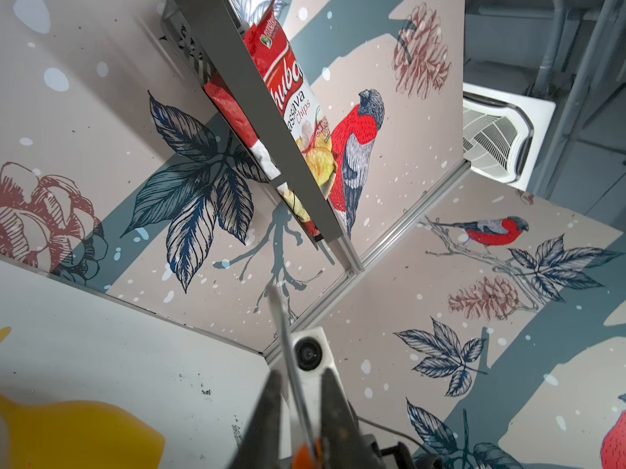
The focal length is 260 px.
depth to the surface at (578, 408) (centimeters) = 58.9
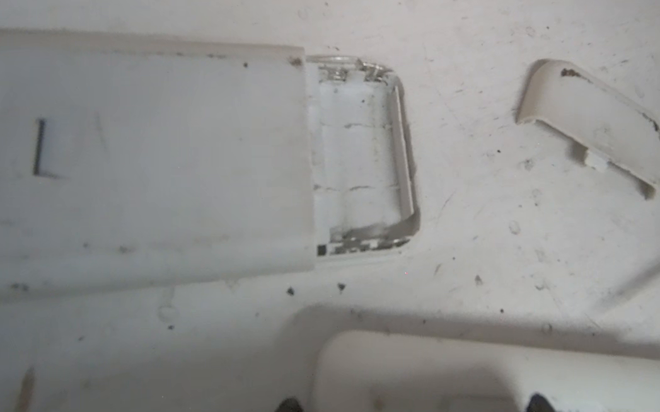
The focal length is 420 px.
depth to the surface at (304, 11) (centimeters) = 13.1
